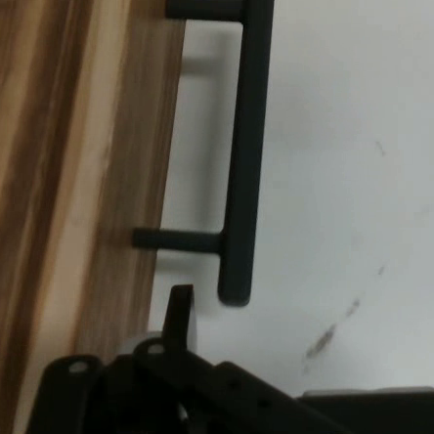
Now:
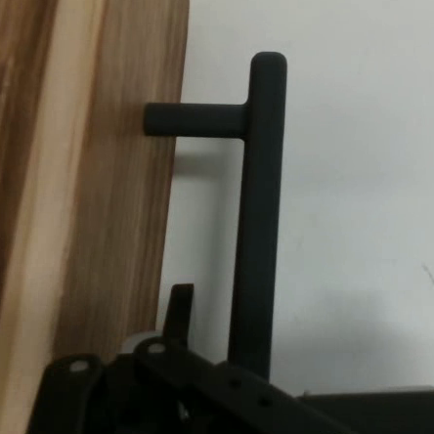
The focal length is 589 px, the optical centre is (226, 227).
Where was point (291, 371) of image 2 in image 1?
[273, 216]
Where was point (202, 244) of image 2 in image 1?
[205, 126]
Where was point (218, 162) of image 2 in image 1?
[218, 65]
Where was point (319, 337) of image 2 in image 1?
[295, 192]
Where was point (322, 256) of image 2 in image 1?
[298, 135]
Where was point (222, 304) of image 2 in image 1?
[220, 169]
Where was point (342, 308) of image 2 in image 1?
[313, 172]
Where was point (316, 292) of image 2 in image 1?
[293, 161]
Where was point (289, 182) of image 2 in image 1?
[275, 81]
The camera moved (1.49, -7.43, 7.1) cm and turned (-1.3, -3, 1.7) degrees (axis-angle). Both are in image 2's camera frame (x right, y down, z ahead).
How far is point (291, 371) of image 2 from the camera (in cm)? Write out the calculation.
Same point in image 1: (273, 216)
Lens distortion: small
Without the rotation = (273, 216) rotated by (1.3, 3, -1.7) degrees = (304, 201)
Shift in y = 201 − 371 = -170 px
Pixels from centre = 201 − 227 = -26 px
Depth = (focal length × move down − pixels from centre × move ahead) ÷ shift = (589 × (-7.43) − (-26) × 7.1) ÷ (-170) = (-4376.27 − (-184.6)) ÷ (-170) = -4191.67 ÷ (-170) = 24.7 cm
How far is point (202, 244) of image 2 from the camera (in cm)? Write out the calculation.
Same point in image 1: (205, 126)
Lens distortion: small
Without the rotation = (205, 126) rotated by (1.3, 3, -1.7) degrees = (233, 112)
Shift in y = 112 − 244 = -132 px
Pixels from centre = 112 − 227 = -115 px
Depth = (focal length × move down − pixels from centre × move ahead) ÷ shift = (589 × (-7.43) − (-115) × 7.1) ÷ (-132) = (-4376.27 − (-816.5)) ÷ (-132) = -3559.77 ÷ (-132) = 27.0 cm
